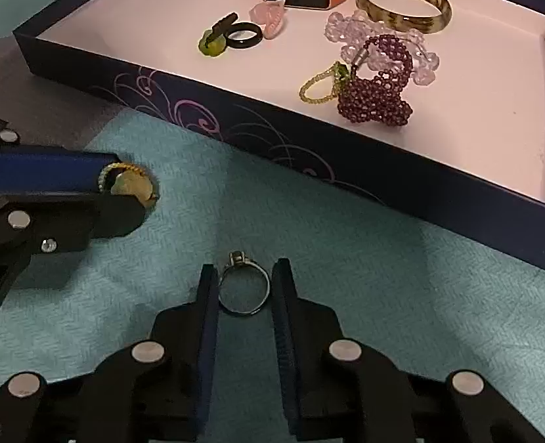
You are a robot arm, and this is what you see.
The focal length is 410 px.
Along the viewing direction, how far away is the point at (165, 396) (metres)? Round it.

That's 0.07 m.

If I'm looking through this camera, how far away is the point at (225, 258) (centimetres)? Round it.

Depth: 14 cm.

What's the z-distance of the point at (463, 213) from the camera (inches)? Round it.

Approximately 5 in.

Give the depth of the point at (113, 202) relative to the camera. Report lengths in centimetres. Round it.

Close to 13 cm.

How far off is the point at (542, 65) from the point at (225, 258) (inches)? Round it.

approx 9 in

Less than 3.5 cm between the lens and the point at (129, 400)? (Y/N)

N

